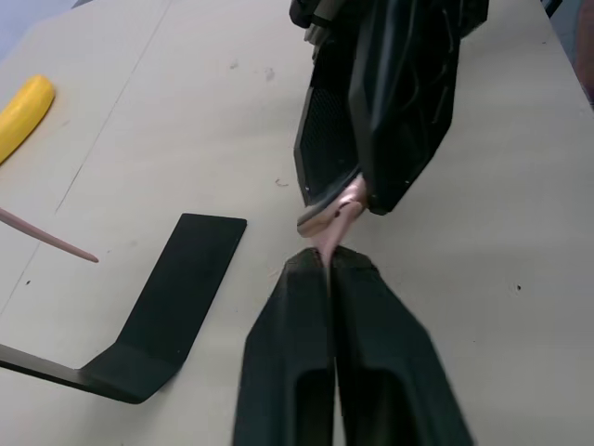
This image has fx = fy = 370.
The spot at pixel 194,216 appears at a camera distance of 0.276 m.
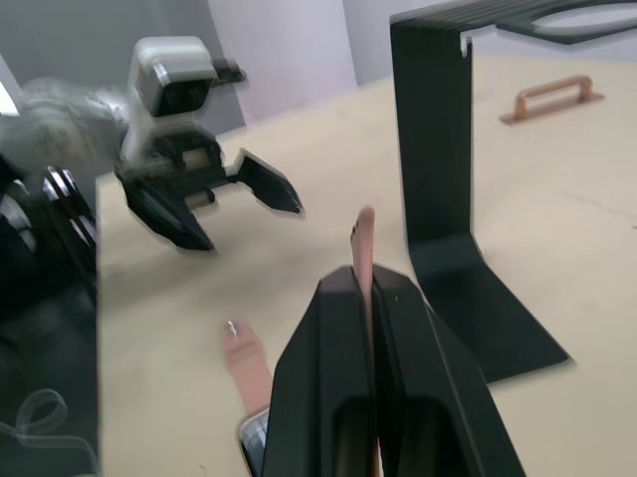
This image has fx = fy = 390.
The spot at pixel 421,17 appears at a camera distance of 0.199 m.
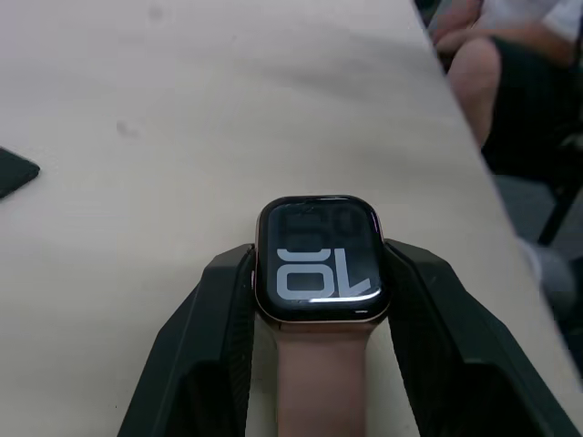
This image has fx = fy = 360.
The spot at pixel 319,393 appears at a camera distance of 0.087 m.
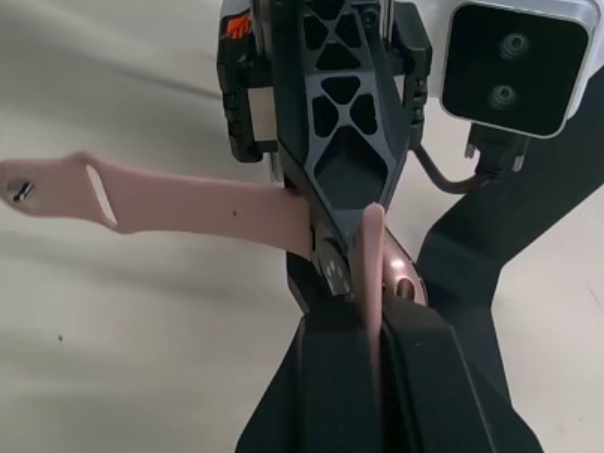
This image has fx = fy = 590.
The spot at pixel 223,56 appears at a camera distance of 0.163 m.
